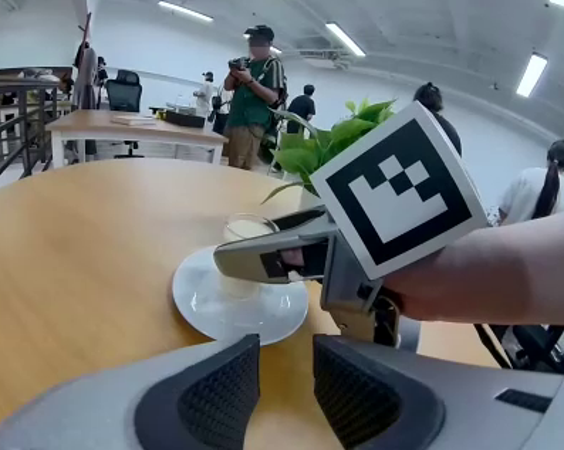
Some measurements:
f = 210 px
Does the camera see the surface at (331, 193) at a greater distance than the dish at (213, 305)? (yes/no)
No.
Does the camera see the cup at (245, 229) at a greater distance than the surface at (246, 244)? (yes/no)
Yes.
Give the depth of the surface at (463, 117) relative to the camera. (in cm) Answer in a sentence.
Relative to the camera, the surface at (463, 117) sits at a depth of 343.3 centimeters.
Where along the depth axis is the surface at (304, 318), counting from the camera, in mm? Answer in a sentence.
From where the picture was taken, the surface at (304, 318) is about 215 millimeters away.
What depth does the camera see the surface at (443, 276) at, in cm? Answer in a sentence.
In camera coordinates, the surface at (443, 276) has a depth of 10.2 centimeters.
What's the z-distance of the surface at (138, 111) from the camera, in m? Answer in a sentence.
The surface at (138, 111) lies at roughly 2.238 meters from the camera.
